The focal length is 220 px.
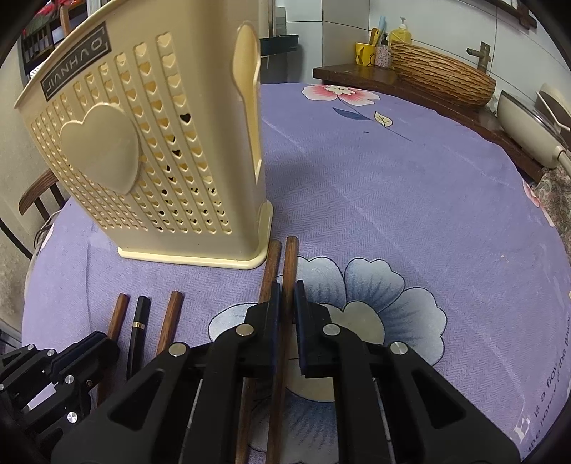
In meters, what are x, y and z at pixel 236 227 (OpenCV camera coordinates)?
(-0.025, -0.002, 0.111)

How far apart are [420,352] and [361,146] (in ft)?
0.698

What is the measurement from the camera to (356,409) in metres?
0.042

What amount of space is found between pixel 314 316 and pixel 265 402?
58 millimetres

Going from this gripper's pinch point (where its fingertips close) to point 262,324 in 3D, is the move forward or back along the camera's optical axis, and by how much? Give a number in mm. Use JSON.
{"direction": "back", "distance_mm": 45}

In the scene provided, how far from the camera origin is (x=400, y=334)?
10.7 cm

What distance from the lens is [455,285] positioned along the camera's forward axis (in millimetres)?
119

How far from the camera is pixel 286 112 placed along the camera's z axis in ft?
0.952

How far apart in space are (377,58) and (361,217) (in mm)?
908

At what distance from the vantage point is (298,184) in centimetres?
18.9

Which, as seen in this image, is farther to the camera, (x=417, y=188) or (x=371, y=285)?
(x=417, y=188)

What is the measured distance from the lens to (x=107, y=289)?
0.422 ft

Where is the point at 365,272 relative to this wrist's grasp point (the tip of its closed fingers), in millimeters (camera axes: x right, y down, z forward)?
(51, -9, 5)

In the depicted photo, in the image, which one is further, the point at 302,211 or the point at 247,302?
the point at 302,211

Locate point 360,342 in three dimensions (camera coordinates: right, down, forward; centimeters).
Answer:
(2.8, 4.2, 7.1)

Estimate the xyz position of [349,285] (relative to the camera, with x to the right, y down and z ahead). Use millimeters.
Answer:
(41, 34, 130)

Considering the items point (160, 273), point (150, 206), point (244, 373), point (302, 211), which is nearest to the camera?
point (244, 373)

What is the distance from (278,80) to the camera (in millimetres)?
697

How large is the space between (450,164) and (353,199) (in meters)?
0.165

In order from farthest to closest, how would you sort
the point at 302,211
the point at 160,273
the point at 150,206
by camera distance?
1. the point at 302,211
2. the point at 160,273
3. the point at 150,206

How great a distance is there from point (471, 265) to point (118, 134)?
23.2 centimetres

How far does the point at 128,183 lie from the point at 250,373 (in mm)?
97

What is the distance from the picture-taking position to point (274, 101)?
12.50 inches

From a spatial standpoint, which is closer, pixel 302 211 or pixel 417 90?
pixel 302 211

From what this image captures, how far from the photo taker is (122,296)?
123 mm

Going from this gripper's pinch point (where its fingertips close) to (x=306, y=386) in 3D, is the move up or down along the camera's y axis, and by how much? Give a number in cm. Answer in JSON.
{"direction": "down", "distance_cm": 4.7}

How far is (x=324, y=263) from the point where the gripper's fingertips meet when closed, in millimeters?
31
